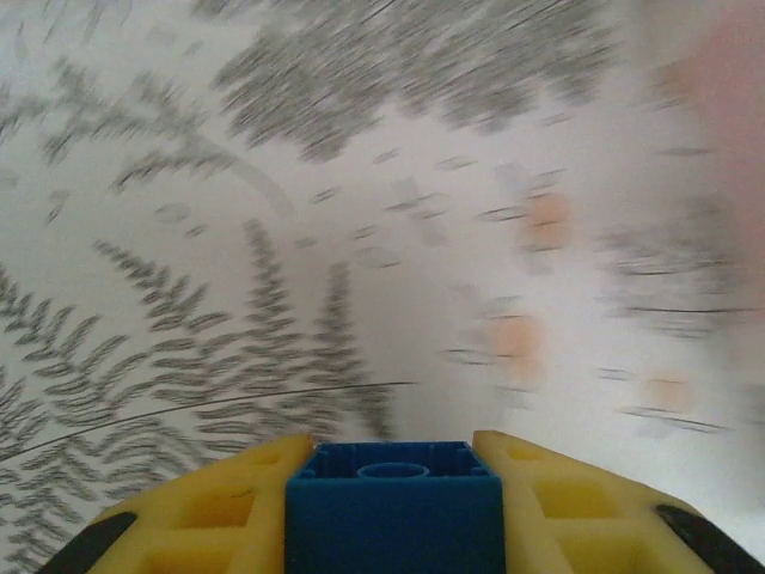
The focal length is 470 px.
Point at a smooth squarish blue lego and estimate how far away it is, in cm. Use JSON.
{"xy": [373, 507], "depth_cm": 6.8}
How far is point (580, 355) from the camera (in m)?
0.122
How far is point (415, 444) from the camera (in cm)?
9.0
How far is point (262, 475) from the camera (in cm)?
7.4
